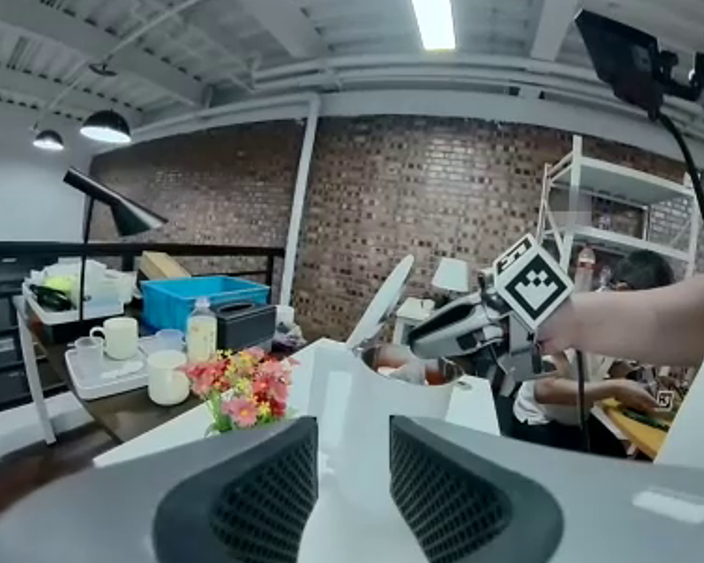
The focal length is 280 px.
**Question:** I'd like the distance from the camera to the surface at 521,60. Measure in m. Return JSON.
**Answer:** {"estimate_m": 1.489}

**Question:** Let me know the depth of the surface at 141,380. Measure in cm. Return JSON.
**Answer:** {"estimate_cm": 54.6}

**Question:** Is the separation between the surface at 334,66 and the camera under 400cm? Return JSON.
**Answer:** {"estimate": true}

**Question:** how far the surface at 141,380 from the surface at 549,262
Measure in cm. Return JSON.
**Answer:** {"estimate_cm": 78.4}

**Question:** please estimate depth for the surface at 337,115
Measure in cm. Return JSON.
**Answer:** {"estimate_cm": 254.7}

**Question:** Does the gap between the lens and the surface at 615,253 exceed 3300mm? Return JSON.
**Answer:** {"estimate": false}

